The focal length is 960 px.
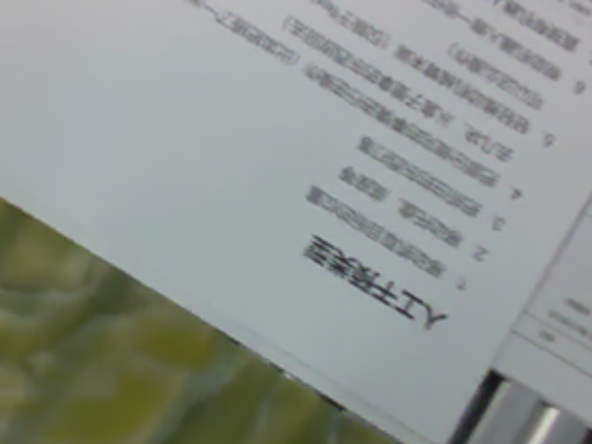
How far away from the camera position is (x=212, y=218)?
0.31 m

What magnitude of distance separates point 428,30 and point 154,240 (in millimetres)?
115

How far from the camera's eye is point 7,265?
29.7 cm

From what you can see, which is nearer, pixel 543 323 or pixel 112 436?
pixel 112 436

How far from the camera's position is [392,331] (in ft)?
1.03

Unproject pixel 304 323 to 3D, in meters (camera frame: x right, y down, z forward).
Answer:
(0.003, 0.033, 0.310)

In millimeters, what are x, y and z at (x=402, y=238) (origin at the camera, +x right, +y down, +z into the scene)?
(34, 5, 320)

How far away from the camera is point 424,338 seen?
0.32 m

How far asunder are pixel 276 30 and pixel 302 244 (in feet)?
0.23

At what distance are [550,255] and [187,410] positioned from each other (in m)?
0.13

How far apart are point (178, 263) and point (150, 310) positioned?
18mm

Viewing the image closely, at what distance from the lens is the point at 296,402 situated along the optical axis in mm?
306

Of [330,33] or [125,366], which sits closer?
[125,366]

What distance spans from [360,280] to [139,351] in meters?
0.07

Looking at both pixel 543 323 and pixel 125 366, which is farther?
pixel 543 323

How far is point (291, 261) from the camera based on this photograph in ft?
1.03

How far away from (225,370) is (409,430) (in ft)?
0.20

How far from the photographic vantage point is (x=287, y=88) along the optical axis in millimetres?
321

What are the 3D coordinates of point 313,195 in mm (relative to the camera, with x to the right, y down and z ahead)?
(5, -9, 317)

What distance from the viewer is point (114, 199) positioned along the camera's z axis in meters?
0.31

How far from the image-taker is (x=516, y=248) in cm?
32.6
